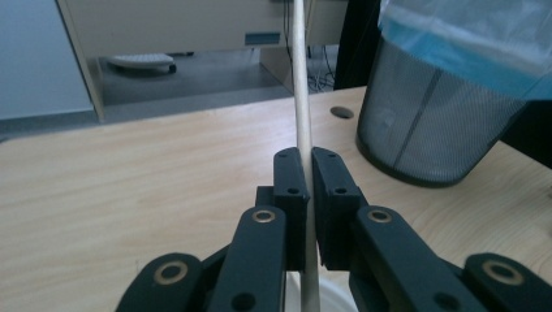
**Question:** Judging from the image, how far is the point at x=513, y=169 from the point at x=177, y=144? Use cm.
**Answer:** 56.3 cm

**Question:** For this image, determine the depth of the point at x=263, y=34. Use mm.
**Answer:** 1568 mm

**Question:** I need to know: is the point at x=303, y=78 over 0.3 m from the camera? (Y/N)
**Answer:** N

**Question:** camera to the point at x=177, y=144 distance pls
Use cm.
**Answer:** 43.0 cm

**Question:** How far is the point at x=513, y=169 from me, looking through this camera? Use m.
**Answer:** 0.483 m

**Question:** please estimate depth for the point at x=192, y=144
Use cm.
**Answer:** 43.4 cm

